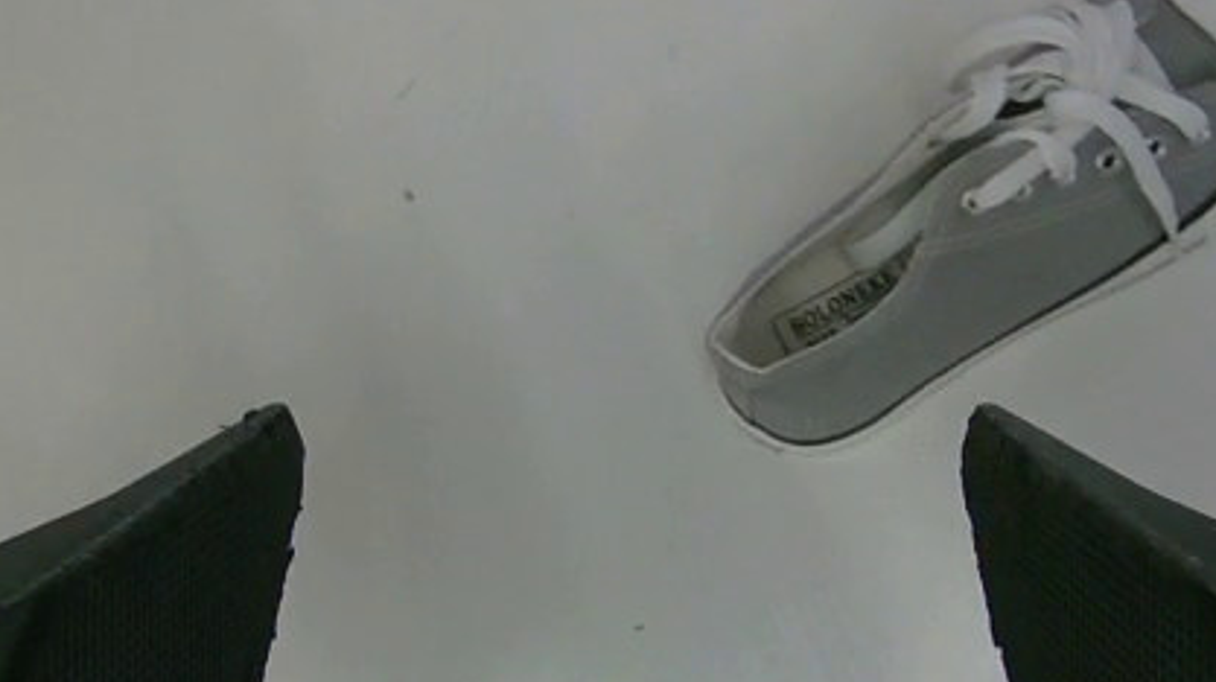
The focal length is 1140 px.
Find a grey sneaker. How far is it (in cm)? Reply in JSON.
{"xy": [1106, 118], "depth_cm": 33.3}
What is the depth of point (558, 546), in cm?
40.3
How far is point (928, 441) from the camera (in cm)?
39.2
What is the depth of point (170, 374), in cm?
44.9
